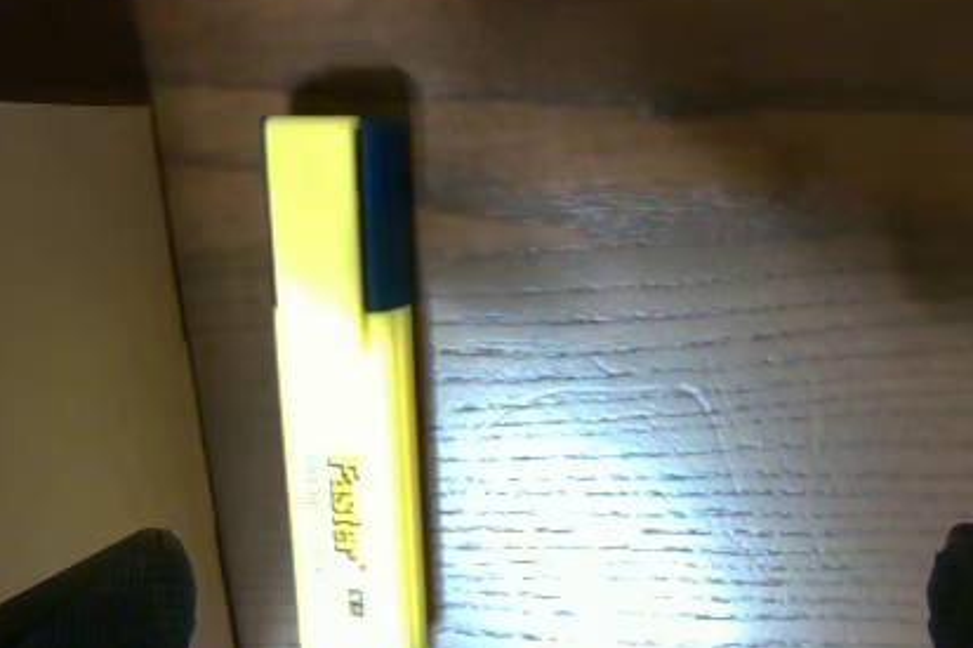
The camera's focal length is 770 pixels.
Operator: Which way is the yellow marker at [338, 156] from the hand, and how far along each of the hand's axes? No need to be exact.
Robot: 1in left, 2in up and 2in forward, relative to the hand.
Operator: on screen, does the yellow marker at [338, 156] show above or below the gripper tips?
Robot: In the picture, the yellow marker at [338, 156] is above the gripper tips.
